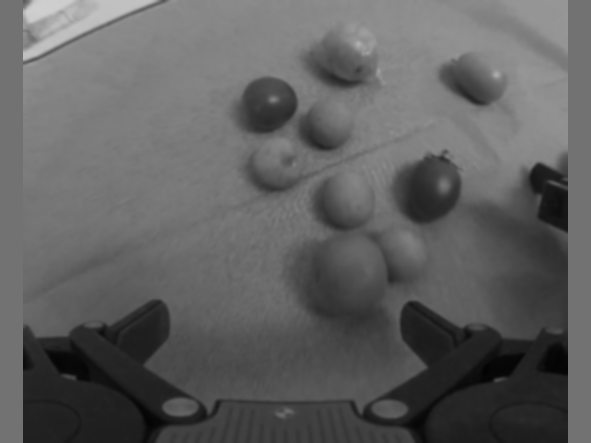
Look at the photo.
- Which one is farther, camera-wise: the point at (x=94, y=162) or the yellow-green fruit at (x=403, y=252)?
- The point at (x=94, y=162)
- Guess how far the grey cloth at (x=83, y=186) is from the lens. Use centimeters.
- Around 18.8 centimeters
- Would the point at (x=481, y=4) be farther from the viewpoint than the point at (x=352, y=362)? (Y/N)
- Y
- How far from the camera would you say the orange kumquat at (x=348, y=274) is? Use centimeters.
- Around 14.6 centimeters
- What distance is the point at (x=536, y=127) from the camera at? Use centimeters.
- Around 20.5 centimeters
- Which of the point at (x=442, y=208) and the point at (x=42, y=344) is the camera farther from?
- The point at (x=442, y=208)
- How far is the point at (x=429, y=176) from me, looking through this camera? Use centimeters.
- Around 17.2 centimeters
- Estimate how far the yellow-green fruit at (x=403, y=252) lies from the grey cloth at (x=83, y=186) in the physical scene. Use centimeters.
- Around 18.4 centimeters
